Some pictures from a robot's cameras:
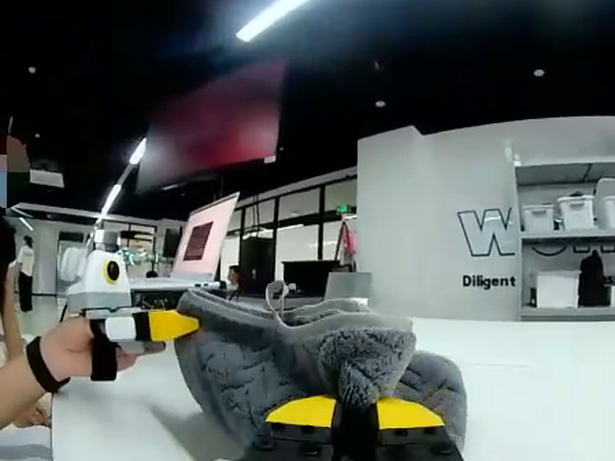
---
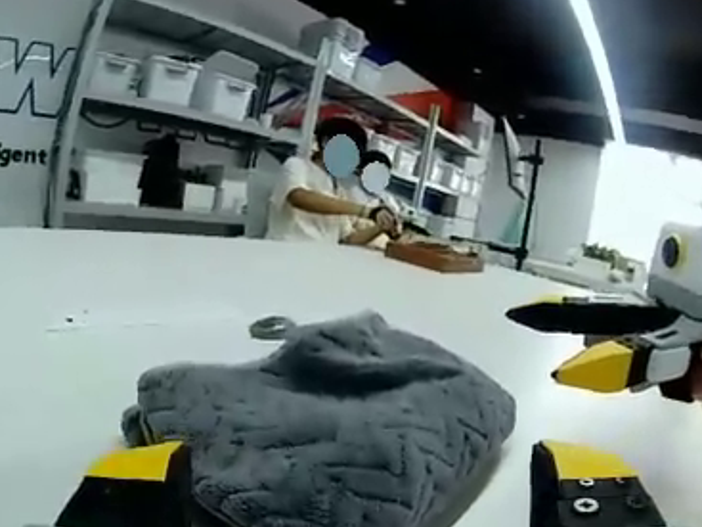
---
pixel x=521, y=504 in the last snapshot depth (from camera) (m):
0.23
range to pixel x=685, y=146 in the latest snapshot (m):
3.80
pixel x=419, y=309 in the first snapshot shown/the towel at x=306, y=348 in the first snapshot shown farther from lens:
pixel x=419, y=309 in the first snapshot shown
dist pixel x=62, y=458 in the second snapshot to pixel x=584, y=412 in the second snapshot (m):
0.51
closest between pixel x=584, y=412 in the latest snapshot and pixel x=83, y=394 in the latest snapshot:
pixel x=83, y=394 in the latest snapshot
